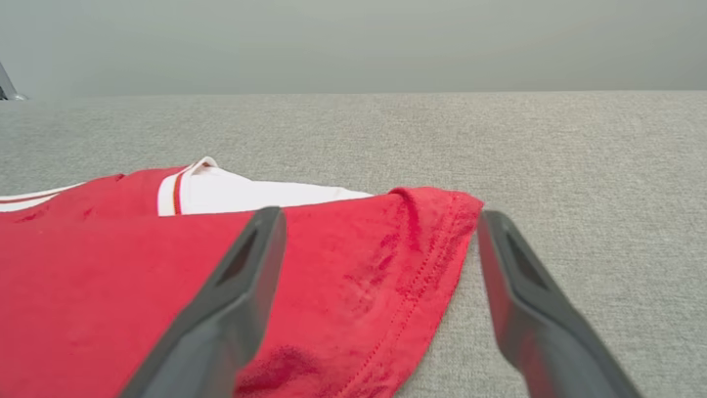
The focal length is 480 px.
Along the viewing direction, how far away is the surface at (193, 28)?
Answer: About 0.663 meters.
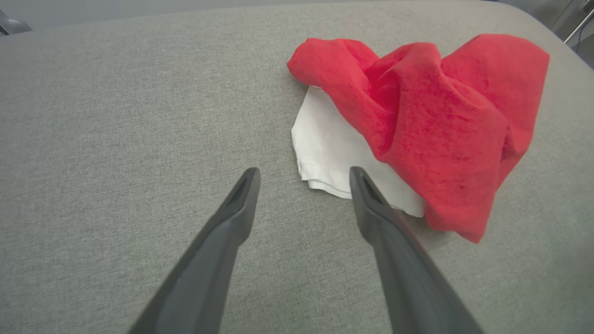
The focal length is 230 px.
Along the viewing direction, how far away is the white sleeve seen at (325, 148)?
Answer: About 0.207 meters.
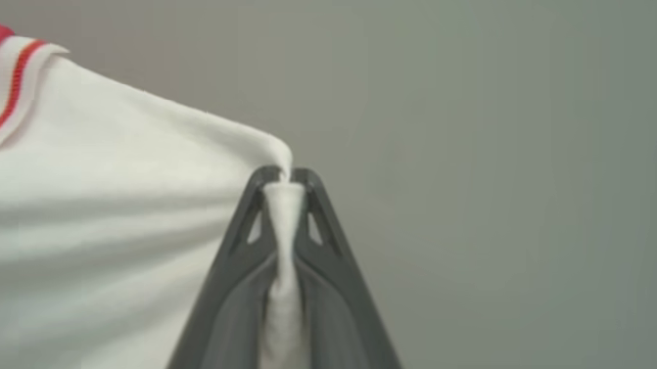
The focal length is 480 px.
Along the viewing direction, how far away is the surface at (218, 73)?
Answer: About 0.245 meters.
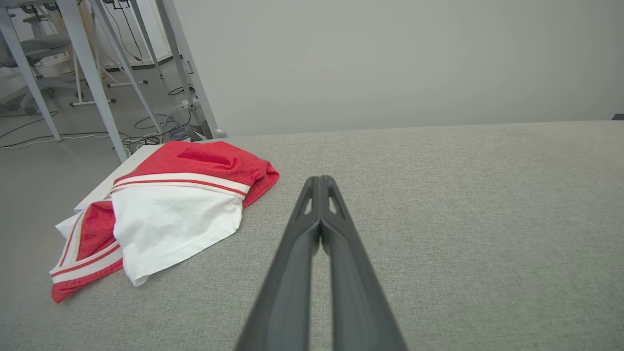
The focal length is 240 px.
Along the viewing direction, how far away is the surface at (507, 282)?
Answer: About 0.208 meters.
